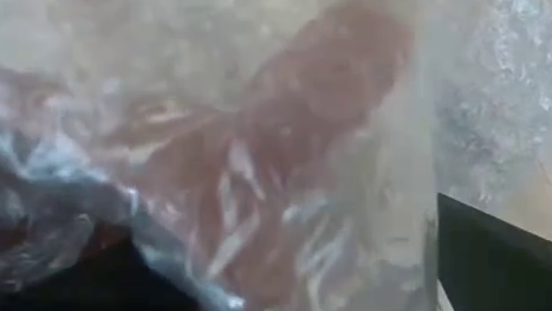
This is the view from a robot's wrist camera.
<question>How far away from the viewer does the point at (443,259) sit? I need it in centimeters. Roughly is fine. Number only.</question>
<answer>9</answer>
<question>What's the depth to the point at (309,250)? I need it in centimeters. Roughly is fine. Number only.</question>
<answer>11</answer>
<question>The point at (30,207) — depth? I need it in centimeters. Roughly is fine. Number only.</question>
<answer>11</answer>
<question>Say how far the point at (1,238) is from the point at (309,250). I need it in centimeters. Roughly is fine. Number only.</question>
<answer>9</answer>
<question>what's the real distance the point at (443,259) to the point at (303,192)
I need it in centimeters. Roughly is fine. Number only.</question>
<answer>4</answer>
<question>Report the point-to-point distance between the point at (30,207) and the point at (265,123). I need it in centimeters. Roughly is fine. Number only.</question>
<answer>7</answer>
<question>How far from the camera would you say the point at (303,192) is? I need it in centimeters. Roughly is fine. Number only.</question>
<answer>11</answer>
